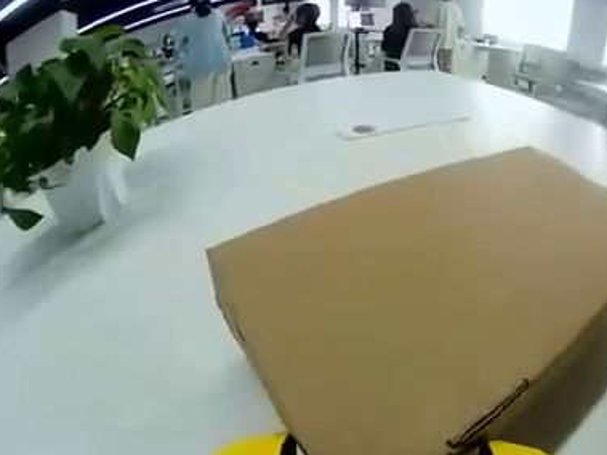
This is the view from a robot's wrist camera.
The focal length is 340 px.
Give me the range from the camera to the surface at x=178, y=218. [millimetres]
Around 430 millimetres
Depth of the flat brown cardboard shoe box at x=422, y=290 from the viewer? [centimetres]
Around 13.0 centimetres
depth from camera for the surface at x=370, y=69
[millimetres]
Around 2975 millimetres
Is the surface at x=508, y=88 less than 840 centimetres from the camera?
Yes
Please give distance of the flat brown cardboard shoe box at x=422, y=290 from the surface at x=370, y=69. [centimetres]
Around 328.7 centimetres
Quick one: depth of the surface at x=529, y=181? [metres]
Around 0.194 metres
